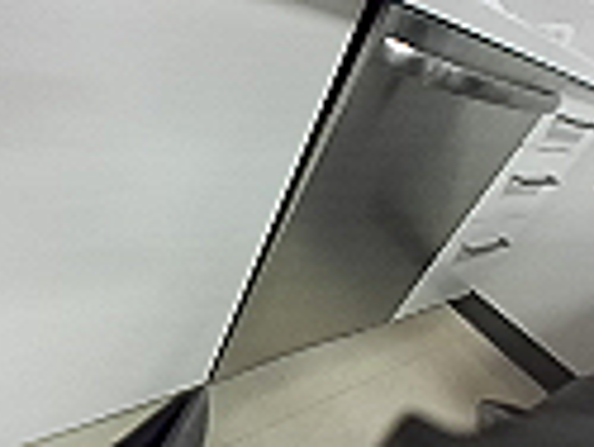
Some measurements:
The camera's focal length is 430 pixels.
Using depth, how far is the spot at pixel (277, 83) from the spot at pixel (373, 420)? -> around 91 cm
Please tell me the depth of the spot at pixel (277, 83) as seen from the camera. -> around 50 cm
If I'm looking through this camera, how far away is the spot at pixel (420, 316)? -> around 156 cm
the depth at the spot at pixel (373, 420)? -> around 109 cm
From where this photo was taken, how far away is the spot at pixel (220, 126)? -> around 50 cm
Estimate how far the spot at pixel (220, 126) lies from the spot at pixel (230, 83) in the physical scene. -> around 5 cm
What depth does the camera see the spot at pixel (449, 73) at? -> around 59 cm
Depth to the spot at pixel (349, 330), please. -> around 117 cm
